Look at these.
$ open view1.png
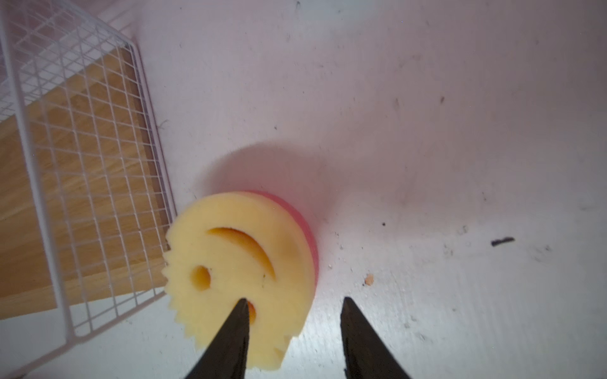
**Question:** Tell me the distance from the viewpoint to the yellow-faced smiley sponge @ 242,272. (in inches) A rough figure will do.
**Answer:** about 5 in

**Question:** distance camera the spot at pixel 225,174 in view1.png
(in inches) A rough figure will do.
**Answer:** about 7 in

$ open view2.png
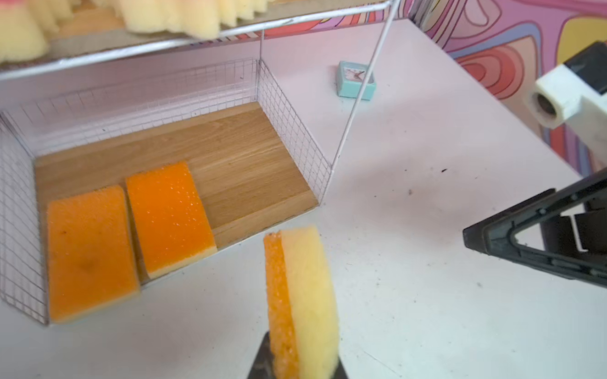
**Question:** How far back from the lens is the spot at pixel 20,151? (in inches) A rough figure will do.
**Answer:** about 15 in

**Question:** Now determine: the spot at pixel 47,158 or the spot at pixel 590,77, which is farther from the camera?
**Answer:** the spot at pixel 47,158

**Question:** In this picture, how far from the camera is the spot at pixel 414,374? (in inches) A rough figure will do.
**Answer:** about 13 in

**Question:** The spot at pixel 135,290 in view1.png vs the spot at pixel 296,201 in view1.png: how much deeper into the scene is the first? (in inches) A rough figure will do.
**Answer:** about 1 in

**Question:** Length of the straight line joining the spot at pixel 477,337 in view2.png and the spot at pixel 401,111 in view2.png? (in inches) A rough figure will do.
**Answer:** about 13 in

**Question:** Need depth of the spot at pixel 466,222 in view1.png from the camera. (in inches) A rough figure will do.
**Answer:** about 5 in

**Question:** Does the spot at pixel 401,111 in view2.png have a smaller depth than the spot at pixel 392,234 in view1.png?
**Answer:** no

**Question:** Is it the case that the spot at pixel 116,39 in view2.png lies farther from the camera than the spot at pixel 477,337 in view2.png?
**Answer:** no

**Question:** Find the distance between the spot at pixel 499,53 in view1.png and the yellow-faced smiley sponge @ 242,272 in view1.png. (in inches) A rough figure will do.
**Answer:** about 7 in

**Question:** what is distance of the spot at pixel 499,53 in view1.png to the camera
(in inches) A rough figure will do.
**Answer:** about 5 in

